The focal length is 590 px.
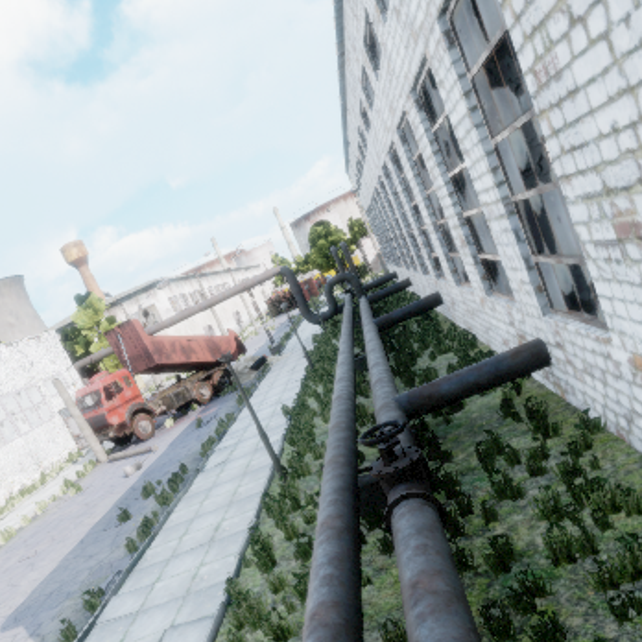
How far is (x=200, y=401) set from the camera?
31827mm

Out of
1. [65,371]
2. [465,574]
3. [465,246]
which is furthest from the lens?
[65,371]

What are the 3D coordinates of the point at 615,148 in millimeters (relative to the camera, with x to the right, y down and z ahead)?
(2750, -1550, 6132)

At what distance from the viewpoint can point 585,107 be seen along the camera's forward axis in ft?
21.1

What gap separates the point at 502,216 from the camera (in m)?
11.0

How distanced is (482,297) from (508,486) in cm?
802

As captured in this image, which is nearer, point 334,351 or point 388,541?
point 388,541

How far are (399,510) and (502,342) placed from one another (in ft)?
31.7

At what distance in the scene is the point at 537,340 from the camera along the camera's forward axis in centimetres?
1158

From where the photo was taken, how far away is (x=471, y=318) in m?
19.3

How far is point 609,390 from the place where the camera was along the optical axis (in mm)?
8813

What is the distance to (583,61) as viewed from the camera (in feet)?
20.2

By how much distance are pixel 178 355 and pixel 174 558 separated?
20.5 metres

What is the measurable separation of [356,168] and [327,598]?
4279cm

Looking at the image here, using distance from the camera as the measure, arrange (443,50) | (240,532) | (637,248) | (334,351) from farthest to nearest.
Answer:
(334,351) > (240,532) > (443,50) > (637,248)

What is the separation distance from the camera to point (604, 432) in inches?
375

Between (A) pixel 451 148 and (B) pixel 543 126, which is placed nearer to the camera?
(B) pixel 543 126

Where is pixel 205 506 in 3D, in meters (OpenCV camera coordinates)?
(-2.95, 4.76, 14.32)

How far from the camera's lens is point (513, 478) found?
921 centimetres

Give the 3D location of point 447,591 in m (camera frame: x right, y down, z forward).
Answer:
(1.11, 2.38, 4.94)

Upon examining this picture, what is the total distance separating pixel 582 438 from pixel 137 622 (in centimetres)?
814

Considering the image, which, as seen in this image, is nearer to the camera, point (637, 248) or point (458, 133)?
point (637, 248)

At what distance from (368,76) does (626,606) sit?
20.3 meters
